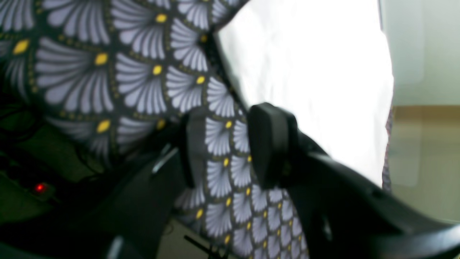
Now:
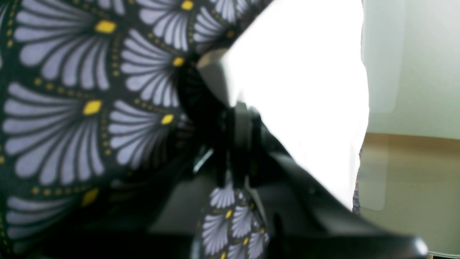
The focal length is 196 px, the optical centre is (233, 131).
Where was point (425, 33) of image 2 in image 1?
out of view
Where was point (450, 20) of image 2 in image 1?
out of view
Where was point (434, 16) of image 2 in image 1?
out of view
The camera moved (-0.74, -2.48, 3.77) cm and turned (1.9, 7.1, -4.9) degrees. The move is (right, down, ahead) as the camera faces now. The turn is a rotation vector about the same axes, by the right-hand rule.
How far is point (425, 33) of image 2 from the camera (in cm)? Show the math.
Match in image 1: out of view, so can't triangulate
Estimated depth ≈ 57.4 cm
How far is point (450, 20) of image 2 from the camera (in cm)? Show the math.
Match in image 1: out of view, so can't triangulate
Estimated depth ≈ 53.7 cm
